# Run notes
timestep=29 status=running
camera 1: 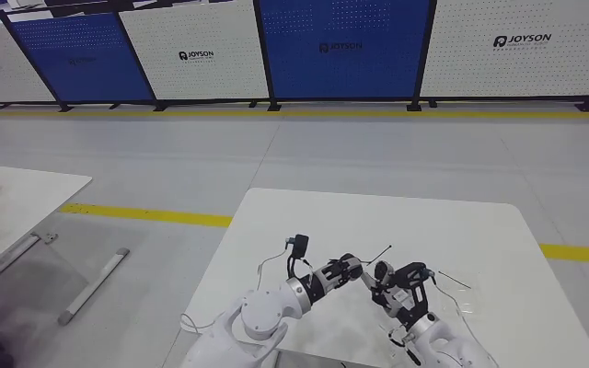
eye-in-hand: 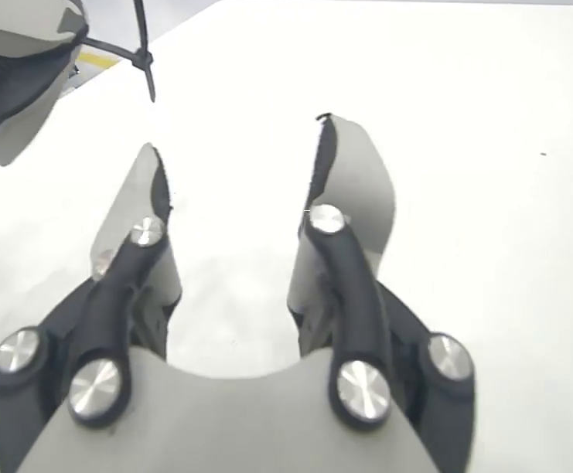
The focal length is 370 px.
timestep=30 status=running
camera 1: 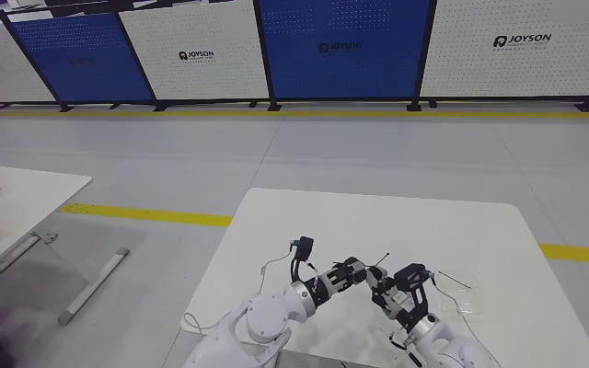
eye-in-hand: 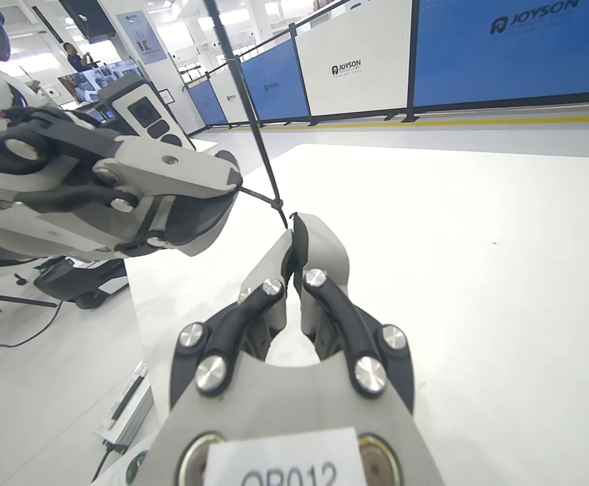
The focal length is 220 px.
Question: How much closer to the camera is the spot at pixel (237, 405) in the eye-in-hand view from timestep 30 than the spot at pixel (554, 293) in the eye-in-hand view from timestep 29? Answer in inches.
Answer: 6.2 inches.

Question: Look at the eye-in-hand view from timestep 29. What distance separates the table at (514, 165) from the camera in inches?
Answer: 10.0 inches.

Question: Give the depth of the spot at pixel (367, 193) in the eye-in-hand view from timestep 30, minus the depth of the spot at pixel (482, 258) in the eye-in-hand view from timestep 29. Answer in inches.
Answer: 5.7 inches.

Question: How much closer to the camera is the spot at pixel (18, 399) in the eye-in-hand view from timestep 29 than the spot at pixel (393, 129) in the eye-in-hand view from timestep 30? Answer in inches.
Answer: 77.5 inches.

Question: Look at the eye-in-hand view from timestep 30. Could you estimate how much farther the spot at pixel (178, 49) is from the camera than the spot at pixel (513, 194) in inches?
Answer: 154.5 inches.

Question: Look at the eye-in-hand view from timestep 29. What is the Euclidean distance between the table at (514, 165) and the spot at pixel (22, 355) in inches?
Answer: 11.4 inches.

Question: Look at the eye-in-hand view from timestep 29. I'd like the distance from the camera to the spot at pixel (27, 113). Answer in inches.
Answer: 3.1 inches.

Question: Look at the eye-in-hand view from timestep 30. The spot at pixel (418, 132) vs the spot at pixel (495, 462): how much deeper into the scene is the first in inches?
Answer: 67.9 inches.

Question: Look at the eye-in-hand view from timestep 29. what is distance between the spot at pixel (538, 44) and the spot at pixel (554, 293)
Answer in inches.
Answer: 9.8 inches.

